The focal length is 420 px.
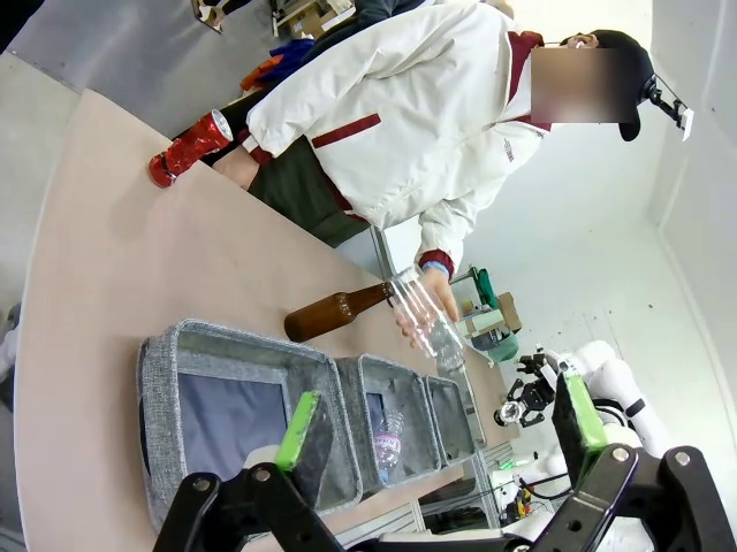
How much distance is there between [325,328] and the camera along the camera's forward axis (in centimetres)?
67.0

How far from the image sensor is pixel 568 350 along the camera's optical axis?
3.174 metres

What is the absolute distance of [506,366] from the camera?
3.215 m

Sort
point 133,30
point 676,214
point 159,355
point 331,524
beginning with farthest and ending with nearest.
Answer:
point 676,214 > point 133,30 > point 331,524 > point 159,355

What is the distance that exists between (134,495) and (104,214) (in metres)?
0.317

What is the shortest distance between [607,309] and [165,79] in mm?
3579

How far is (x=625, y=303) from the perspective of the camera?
2.999 meters

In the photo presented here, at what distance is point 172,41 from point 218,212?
223.0cm

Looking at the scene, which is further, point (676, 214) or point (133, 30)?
point (676, 214)

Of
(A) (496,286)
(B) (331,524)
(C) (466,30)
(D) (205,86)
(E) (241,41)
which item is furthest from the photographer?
(A) (496,286)

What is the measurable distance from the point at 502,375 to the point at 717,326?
180.6 centimetres

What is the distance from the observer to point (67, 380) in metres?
0.315

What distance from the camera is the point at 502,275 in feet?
11.903

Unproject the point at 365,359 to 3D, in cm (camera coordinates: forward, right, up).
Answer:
(68.8, -0.5, -12.9)

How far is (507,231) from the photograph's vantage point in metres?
3.086

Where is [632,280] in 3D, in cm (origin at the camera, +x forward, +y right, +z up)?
(300.4, 220.4, 1.9)

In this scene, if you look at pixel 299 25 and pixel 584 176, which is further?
pixel 299 25

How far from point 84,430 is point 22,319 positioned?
120 millimetres

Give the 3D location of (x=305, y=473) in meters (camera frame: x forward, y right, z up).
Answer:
(0.108, -0.018, -0.054)

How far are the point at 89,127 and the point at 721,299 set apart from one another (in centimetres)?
345.4

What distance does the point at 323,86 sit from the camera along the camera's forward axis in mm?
697

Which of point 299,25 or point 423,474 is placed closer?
point 423,474

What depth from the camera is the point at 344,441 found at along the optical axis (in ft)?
1.815
